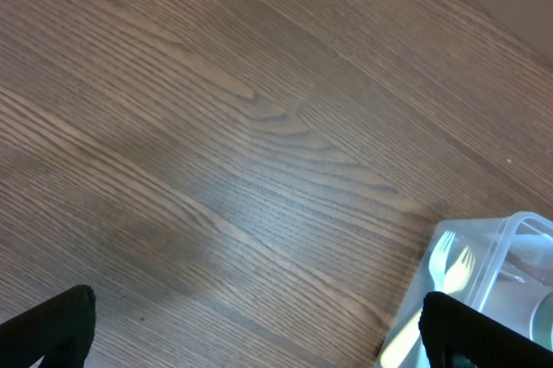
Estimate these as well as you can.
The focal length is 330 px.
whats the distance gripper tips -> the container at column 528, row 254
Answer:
380 mm
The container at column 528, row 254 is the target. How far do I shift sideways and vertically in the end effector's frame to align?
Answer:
282 mm to the right, 145 mm down
